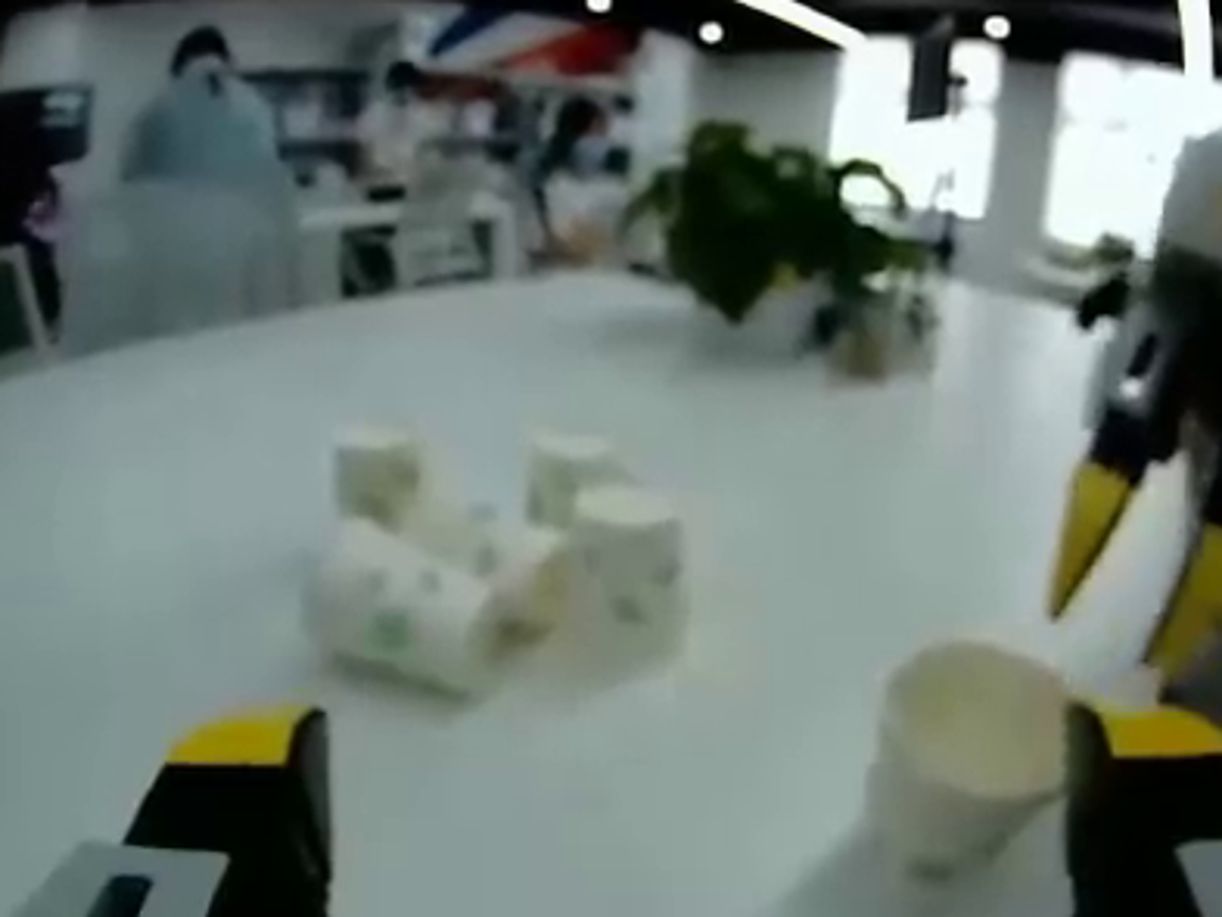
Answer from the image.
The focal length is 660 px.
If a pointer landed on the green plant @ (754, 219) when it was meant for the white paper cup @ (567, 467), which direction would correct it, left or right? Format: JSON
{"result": "left"}
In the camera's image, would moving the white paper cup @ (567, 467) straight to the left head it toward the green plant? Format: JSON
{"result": "no"}
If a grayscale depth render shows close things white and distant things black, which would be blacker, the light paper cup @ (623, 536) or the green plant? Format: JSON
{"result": "the green plant"}
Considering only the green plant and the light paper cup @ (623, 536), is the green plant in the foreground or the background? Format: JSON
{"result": "the background"}
